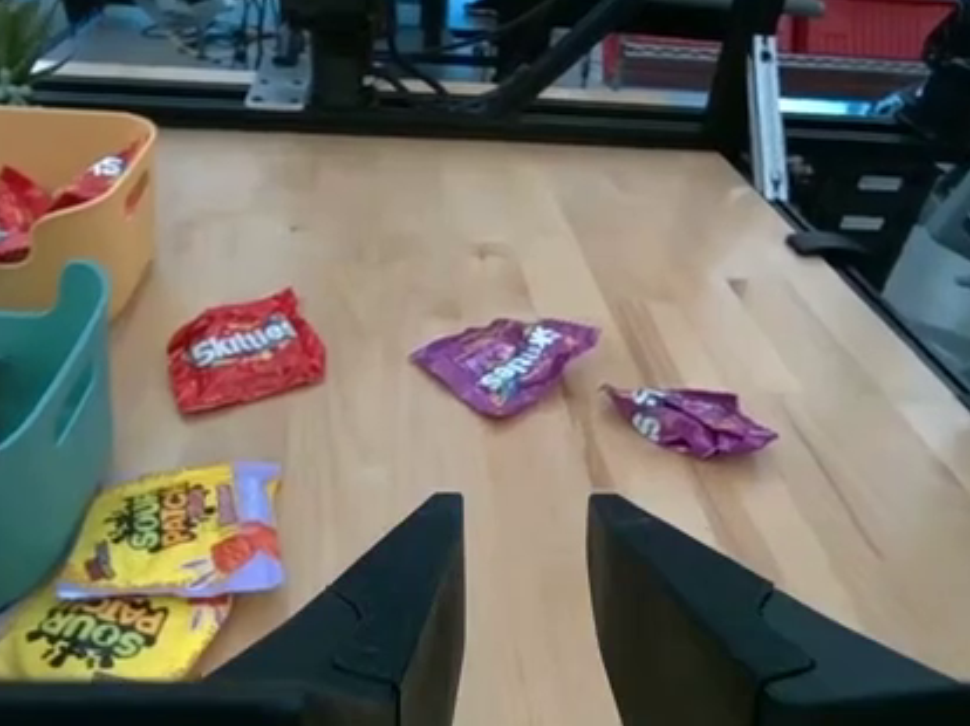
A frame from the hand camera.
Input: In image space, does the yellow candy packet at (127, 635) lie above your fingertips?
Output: No.
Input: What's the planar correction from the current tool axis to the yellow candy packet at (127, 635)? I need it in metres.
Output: The alignment correction needed for the yellow candy packet at (127, 635) in gripper coordinates is 0.13 m to the left and 0.11 m down.
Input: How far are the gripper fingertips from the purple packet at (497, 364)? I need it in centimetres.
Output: The fingertips are 30 cm from the purple packet at (497, 364).
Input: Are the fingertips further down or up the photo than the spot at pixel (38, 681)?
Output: In the photo, the fingertips appear further up.
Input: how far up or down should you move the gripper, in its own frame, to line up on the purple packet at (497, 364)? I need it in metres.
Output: The up/down move of the end effector in its own frame that lines it up with the purple packet at (497, 364) is 0.07 m down.
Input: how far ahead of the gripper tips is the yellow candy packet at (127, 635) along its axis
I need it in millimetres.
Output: About 115 mm along the axis.
